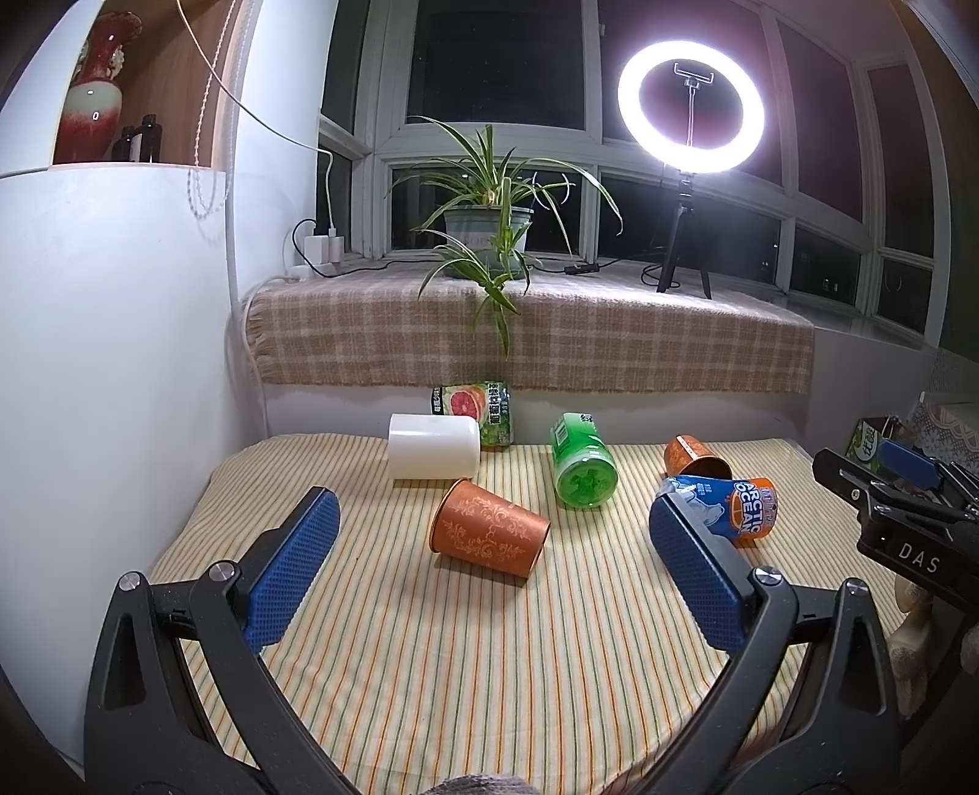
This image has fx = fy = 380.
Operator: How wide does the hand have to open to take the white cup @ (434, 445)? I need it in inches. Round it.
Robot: approx. 4in
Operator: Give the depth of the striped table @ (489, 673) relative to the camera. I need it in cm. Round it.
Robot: approx. 20cm
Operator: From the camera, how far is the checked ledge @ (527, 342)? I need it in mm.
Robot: approx. 487mm
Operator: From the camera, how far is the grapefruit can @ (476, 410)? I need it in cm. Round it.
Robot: approx. 45cm
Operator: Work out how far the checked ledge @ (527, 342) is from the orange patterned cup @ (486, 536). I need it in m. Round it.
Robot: approx. 0.28m
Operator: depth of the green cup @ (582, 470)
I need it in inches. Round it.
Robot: approx. 14in
